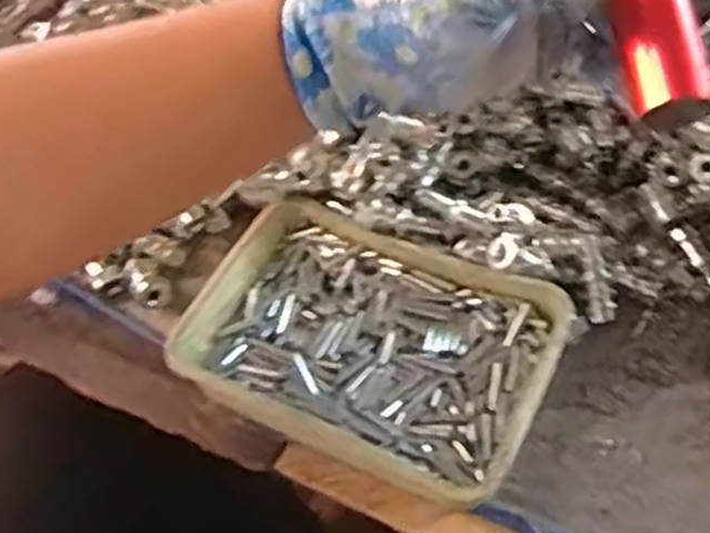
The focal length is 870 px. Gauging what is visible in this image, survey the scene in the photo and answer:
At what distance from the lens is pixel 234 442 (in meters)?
0.509

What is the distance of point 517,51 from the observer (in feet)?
1.112

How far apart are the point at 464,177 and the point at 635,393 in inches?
6.68

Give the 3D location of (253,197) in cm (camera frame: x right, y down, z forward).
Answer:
(-6.6, -4.6, 58.3)

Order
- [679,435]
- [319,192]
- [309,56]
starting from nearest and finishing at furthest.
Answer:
[309,56] < [679,435] < [319,192]

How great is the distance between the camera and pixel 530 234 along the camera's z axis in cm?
52.6

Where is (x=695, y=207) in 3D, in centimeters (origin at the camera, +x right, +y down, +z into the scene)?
(21.7, -3.8, 53.5)

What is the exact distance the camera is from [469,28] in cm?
30.5

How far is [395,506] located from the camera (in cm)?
48.2

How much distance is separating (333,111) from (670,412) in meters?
0.276

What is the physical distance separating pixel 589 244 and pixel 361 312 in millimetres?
145

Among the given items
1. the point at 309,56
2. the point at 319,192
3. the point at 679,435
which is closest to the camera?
the point at 309,56

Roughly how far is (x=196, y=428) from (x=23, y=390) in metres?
0.236

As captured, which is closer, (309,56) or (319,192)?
(309,56)

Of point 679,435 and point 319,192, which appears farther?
point 319,192

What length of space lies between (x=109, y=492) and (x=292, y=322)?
0.817ft

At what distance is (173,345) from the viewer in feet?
1.644

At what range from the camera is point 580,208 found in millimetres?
558

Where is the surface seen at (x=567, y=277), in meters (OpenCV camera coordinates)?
(0.133, 0.007, 0.532)

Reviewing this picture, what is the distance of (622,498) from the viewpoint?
1.528ft

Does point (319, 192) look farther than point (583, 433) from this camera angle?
Yes

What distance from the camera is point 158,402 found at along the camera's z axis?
53.1 centimetres
